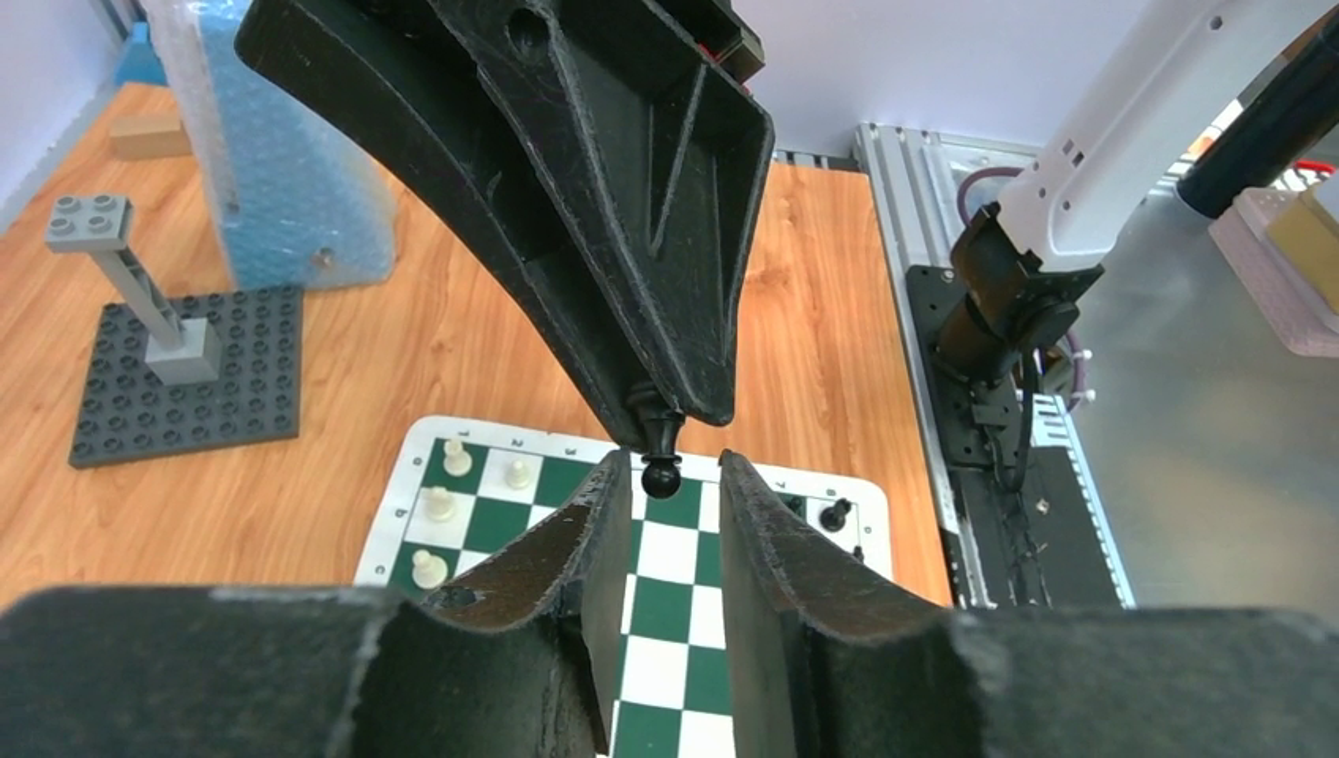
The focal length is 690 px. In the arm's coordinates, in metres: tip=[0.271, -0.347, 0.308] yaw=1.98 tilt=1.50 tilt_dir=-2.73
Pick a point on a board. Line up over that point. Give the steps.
Board: at (671, 706)
Where the gripper would land: (675, 465)
Gap right in the picture ≈ 0.022 m
Gap up in the picture ≈ 0.003 m
Picture right, in the arm's axes = (cos(yaw), sin(yaw)) = (cos(1.98), sin(1.98)) = (-0.398, 0.917)
Picture up, in the arm's axes = (-sin(yaw), cos(yaw)) = (-0.917, -0.398)
Move = gap right * picture right + gap up * picture up = 0.022 * (-0.398, 0.917) + 0.003 * (-0.917, -0.398) = (-0.012, 0.019) m
Goal = tip + move = (0.271, -0.347) + (-0.012, 0.019) = (0.259, -0.328) m
Length of the move = sqrt((-0.012)^2 + 0.019^2) = 0.022 m
Lined up to begin with (within 0.02 m)? 0.022 >= 0.02, so no
